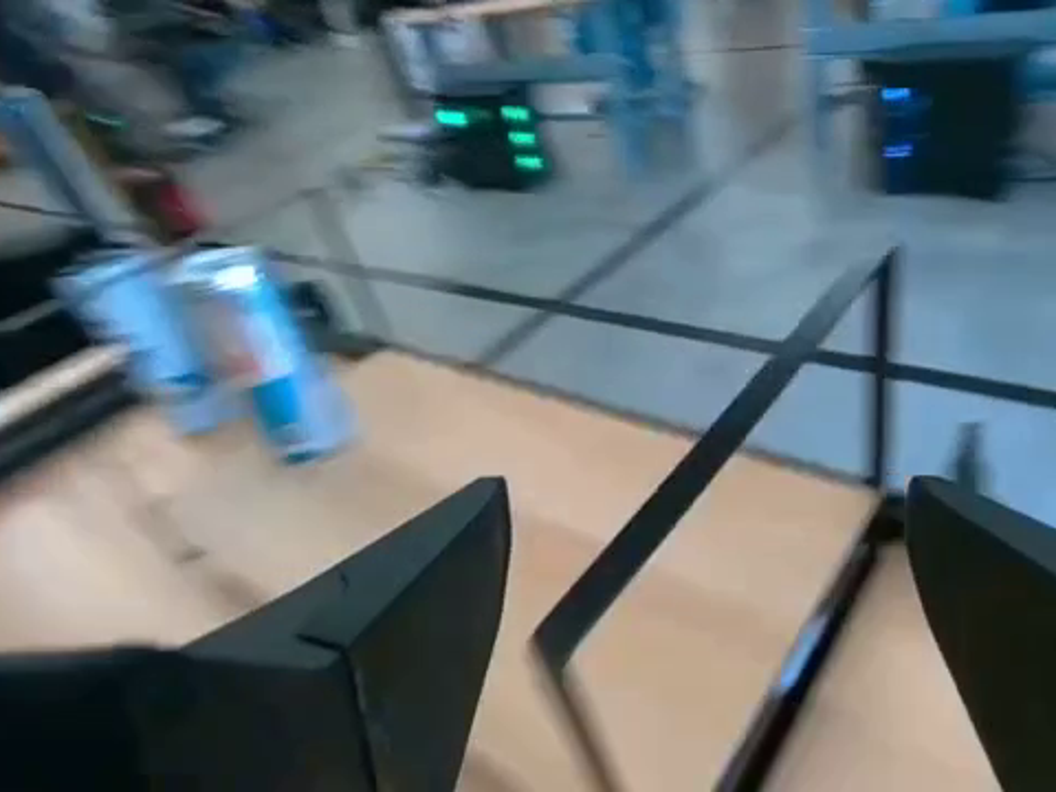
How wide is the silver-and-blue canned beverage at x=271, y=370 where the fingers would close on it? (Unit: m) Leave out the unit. 0.050
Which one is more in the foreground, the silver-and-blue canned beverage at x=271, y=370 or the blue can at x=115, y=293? silver-and-blue canned beverage
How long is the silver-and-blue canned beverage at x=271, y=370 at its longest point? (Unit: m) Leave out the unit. 0.136
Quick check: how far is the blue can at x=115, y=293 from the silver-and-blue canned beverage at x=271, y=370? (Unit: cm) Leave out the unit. 21.3
